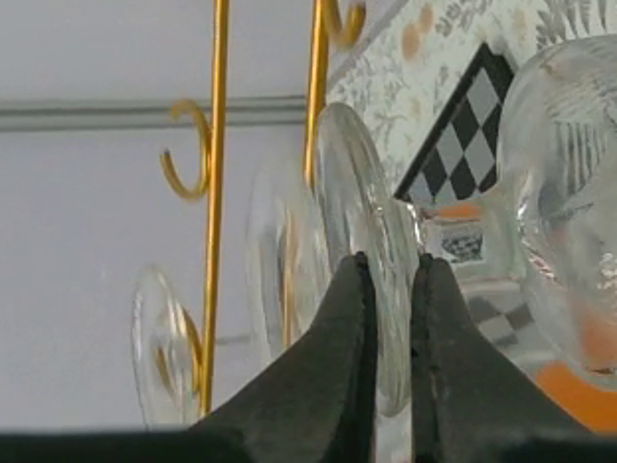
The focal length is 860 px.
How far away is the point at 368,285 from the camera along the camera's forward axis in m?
0.12

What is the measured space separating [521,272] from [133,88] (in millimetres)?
920

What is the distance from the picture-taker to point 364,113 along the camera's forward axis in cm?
96.2

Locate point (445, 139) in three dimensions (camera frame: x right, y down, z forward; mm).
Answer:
(124, -83, 757)

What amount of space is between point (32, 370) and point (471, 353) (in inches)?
37.55

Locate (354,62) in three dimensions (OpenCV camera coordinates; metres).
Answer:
(0.056, -0.197, 0.986)

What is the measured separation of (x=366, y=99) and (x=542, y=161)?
0.82 metres

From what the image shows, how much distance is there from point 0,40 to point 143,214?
0.28 metres

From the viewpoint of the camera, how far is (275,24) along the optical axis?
2.986 ft

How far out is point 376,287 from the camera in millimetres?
125

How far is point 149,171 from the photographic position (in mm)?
1079

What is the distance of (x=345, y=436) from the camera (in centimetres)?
7.5

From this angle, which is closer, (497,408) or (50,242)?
(497,408)

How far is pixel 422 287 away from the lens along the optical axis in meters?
0.12

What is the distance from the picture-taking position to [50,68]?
0.94 meters

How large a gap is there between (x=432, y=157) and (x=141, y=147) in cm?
43.7

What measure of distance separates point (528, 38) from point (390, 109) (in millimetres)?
259

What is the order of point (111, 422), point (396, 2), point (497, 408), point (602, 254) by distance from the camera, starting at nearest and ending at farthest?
point (497, 408) → point (602, 254) → point (396, 2) → point (111, 422)

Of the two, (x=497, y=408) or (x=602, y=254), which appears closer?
(x=497, y=408)

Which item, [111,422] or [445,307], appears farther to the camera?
[111,422]

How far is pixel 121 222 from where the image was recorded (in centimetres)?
105.4

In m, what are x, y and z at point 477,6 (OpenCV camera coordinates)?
(0.149, -0.197, 0.730)

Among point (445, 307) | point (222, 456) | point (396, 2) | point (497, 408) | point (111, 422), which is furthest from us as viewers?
point (111, 422)
